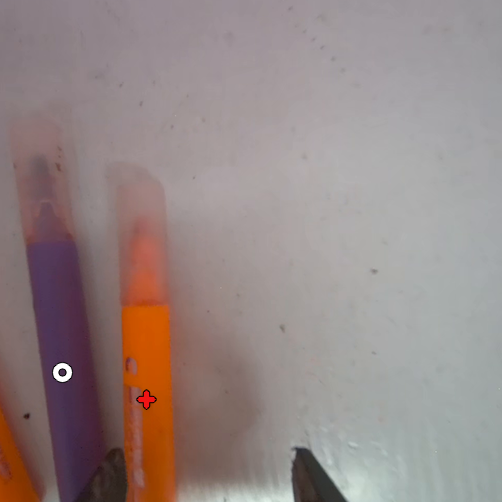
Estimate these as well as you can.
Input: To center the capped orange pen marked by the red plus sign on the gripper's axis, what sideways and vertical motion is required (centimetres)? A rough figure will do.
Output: 2 centimetres to the left and 1 centimetre up
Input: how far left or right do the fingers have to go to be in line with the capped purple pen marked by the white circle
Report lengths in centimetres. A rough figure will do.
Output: 4 centimetres to the left
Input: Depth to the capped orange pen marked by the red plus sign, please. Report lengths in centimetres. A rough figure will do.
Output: About 10 centimetres
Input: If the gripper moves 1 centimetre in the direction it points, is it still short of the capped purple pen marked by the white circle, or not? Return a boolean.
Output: True
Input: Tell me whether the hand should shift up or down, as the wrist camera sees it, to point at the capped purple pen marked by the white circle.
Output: Up
